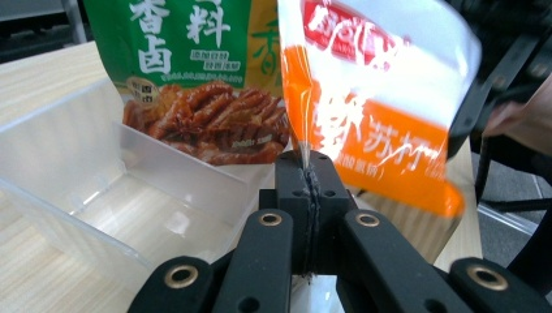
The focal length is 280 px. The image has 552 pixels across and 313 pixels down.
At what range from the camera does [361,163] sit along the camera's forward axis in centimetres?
11.2

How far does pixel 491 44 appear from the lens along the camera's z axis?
168mm

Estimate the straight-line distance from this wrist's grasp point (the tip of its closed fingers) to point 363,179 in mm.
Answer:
25

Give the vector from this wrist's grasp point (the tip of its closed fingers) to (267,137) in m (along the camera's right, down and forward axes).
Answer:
(-0.018, -0.027, 0.170)

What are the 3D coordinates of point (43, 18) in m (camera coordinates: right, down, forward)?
(-1.430, -0.846, 1.726)

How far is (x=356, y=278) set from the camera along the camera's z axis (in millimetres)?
71

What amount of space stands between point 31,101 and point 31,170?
0.618 ft

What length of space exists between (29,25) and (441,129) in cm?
236.5

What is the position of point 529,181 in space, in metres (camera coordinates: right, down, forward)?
(1.471, 0.146, 1.630)

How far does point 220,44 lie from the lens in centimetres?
20.7

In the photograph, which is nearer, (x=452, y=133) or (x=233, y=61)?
(x=452, y=133)

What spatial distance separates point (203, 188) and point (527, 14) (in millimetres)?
238

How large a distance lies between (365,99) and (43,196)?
23.0 cm

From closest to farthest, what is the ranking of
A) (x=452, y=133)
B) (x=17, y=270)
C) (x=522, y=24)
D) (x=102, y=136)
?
(x=452, y=133) → (x=522, y=24) → (x=17, y=270) → (x=102, y=136)

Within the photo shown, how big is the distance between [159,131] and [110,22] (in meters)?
0.086

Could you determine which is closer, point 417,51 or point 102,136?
point 417,51

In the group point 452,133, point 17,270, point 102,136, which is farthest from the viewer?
point 102,136

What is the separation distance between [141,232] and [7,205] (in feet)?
0.356

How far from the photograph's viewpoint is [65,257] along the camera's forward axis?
8.10 inches

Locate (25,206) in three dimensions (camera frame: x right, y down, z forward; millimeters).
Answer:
(-139, 28, 155)

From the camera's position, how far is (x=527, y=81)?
0.148 metres

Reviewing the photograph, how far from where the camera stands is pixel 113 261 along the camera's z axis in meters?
0.157

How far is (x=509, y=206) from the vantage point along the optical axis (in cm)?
131.8

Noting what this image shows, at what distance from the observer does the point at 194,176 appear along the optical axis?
22.8 cm

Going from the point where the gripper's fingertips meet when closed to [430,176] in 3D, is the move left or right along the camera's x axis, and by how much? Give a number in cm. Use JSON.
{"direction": "right", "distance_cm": 5.8}

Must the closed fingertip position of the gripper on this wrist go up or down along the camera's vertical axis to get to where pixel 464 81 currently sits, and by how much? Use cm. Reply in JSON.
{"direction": "up", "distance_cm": 4.3}

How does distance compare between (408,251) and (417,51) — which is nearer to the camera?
(408,251)
